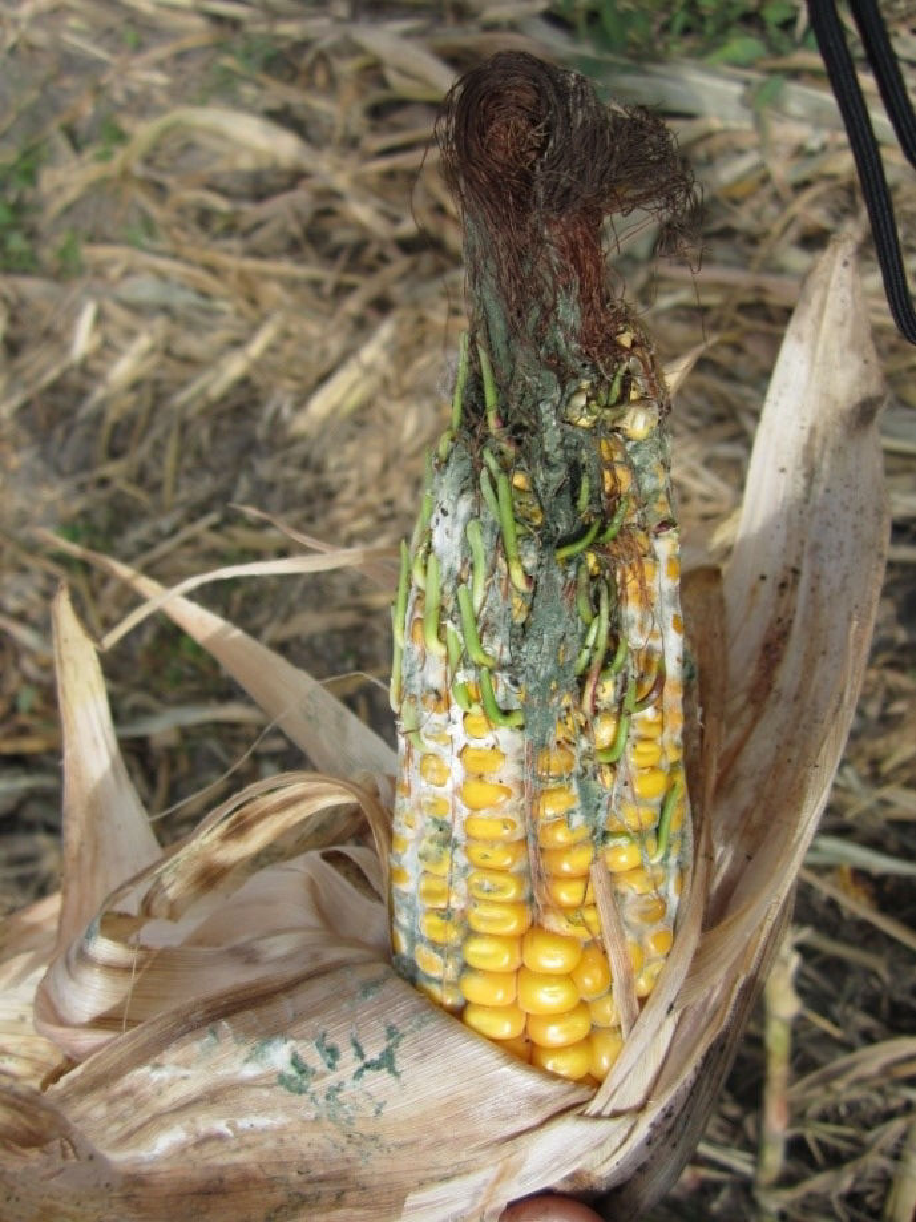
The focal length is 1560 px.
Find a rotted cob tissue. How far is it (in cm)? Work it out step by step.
Pixel: (543, 597)
Endpoints: (543, 1068), (551, 71)
Size in pixels = √((551 - 543)² + (1068 - 71)²) = 997 px
Actual size ≈ 17.0 cm
Depth = focal length · actual size / size in pixels = 1560 · 17.0 / 997 = 26.6 cm
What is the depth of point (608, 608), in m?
0.264
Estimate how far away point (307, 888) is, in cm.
32.7
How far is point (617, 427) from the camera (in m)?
0.260
